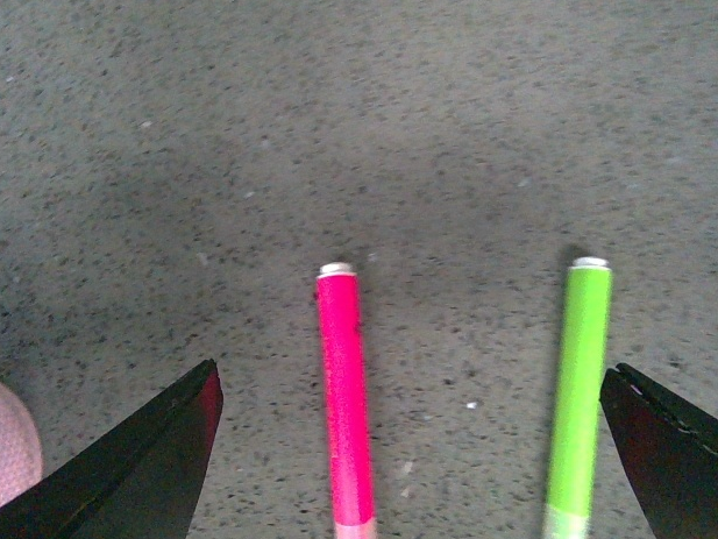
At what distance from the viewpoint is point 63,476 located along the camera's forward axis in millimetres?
67

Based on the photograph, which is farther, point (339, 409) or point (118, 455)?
point (339, 409)

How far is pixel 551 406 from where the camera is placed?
179mm

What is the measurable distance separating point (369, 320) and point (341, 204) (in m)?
0.050

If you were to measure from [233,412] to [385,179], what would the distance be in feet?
0.372

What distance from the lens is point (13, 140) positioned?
206 millimetres

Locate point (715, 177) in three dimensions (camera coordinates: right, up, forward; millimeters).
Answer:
(150, 39, 192)

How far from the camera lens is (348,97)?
20.4 centimetres

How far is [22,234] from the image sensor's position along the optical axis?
199 mm

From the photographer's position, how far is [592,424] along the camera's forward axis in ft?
0.540

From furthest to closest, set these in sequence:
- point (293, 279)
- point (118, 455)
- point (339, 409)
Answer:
point (293, 279)
point (339, 409)
point (118, 455)

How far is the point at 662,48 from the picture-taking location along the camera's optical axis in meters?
0.203

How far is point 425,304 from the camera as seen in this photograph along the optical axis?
0.187 m

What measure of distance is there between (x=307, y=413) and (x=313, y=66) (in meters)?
0.149

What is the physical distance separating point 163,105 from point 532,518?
229mm

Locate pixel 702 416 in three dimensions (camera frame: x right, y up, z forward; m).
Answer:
(0.059, -0.025, 0.077)

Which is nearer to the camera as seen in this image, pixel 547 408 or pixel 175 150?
pixel 547 408

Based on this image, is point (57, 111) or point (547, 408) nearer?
point (547, 408)

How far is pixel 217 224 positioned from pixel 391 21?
0.121 meters

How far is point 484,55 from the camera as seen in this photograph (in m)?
0.205

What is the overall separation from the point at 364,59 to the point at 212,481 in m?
0.188

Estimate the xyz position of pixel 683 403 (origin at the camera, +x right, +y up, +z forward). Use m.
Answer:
(0.058, -0.024, 0.081)

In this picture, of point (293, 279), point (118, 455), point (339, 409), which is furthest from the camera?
point (293, 279)
